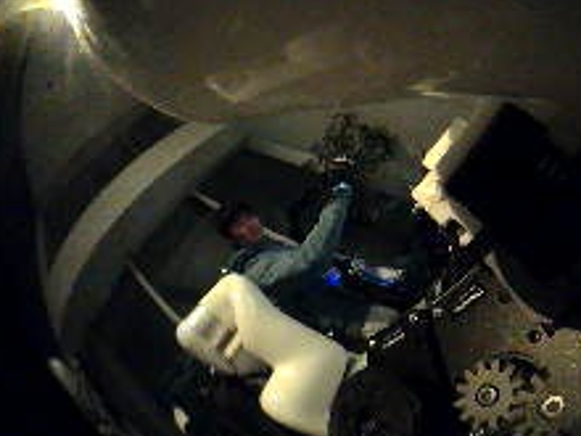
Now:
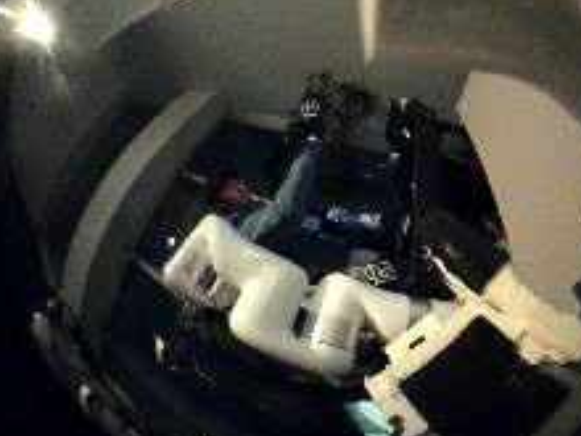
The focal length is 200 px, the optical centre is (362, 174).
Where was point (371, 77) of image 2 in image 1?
[391, 120]
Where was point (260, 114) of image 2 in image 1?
[277, 145]
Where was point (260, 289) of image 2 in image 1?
[298, 374]
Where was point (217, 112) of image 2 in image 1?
[233, 139]
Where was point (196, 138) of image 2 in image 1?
[211, 161]
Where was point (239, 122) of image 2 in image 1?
[254, 151]
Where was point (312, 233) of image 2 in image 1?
[332, 286]
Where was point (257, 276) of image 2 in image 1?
[294, 359]
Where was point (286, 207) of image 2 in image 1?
[308, 259]
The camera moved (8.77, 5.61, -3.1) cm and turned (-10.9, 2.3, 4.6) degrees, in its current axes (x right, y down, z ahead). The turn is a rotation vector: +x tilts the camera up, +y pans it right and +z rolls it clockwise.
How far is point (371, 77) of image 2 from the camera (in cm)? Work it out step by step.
Same point in image 1: (391, 120)
Lens distortion: small
Corrected for the turn = (391, 120) rotated by (10.9, -2.3, -4.6) degrees = (378, 75)
Parallax in x = 378 - 371 = 7 px, too small to triangulate
Depth by eye ≈ 188.4 cm
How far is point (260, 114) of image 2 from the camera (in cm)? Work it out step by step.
Same point in image 1: (277, 145)
Lens distortion: too large to triangulate
Depth by eye ≈ 282.5 cm
